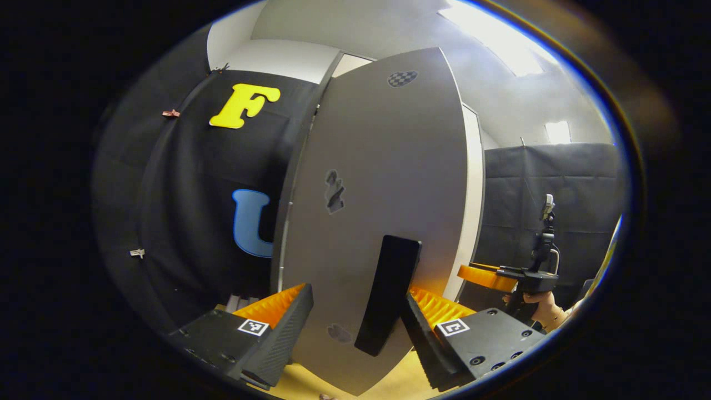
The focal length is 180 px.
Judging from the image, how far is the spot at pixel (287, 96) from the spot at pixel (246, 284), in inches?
41.8 in
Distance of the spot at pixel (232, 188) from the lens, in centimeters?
61.1 cm
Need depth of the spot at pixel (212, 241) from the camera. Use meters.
0.551 m
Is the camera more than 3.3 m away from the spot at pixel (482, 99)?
No
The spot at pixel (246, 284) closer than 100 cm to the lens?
Yes
